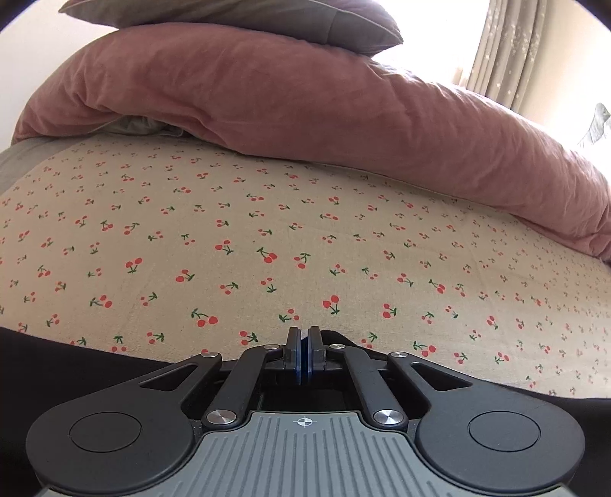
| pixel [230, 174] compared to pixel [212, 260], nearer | Pixel [212, 260] |
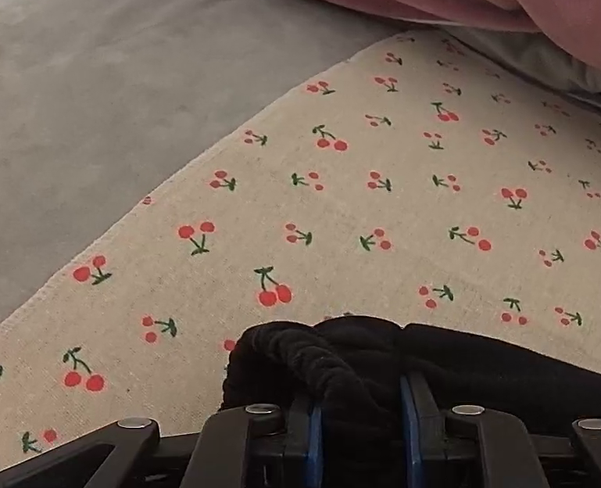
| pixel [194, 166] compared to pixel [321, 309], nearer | Pixel [321, 309] |
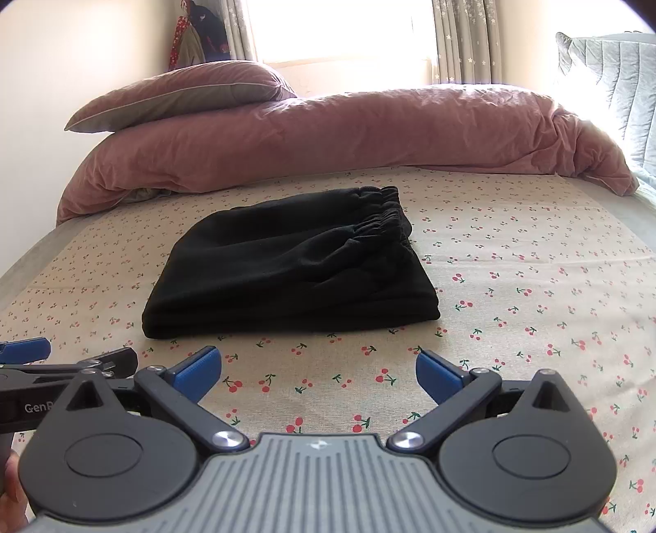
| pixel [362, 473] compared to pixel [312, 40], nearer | Pixel [362, 473] |
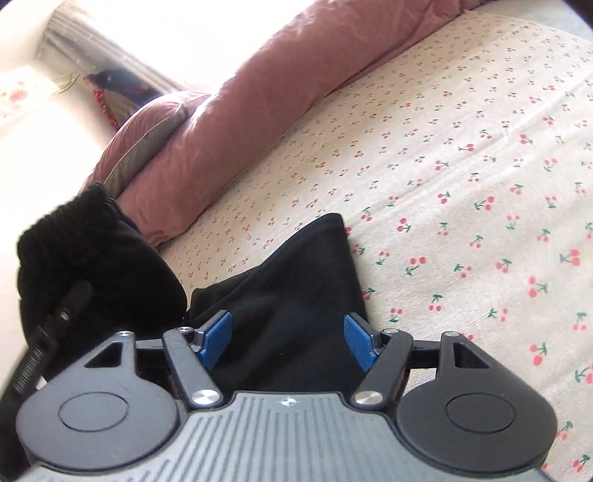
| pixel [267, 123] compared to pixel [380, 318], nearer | Pixel [380, 318] |
